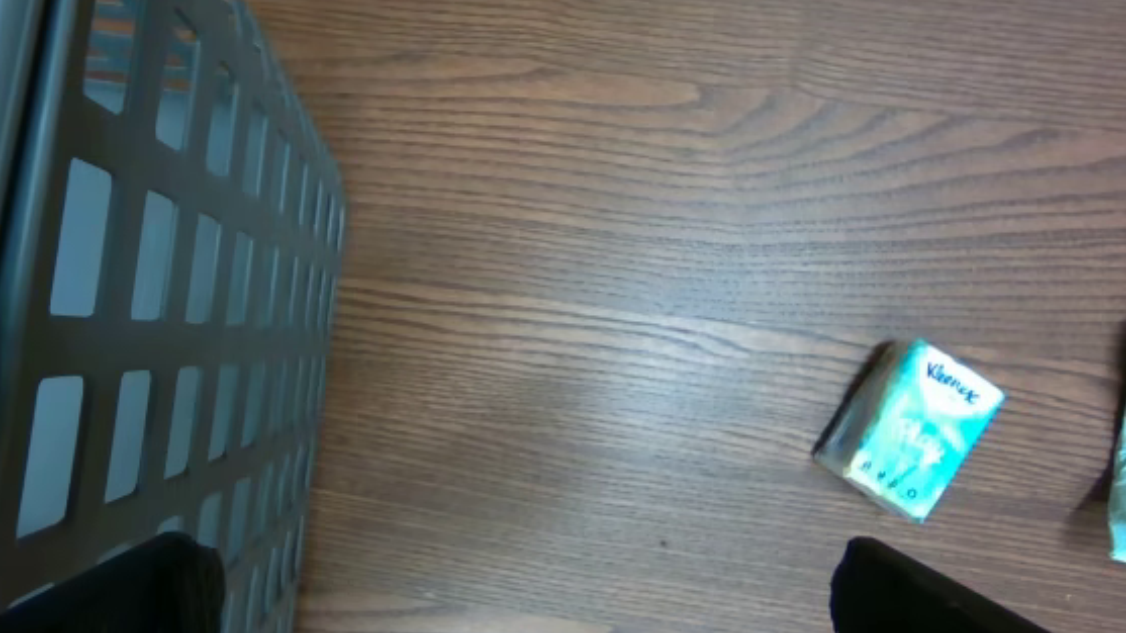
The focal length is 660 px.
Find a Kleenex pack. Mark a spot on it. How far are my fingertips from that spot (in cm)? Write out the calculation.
Where the fingertips would meet: at (514, 564), depth ≈ 9.5 cm
Kleenex pack: at (912, 421), depth ≈ 30.6 cm
Forward = object depth − fingertip depth = 30.6 − 9.5 = 21.1 cm
Right of the fingertips ≈ 18.5 cm
Down from the fingertips ≈ 0.9 cm
Total distance = √(forward² + right² + down²) = √(21.1² + 18.5² + 0.9²) = 28.1 cm
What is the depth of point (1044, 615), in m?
0.330
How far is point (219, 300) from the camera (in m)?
0.165
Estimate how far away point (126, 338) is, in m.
0.119
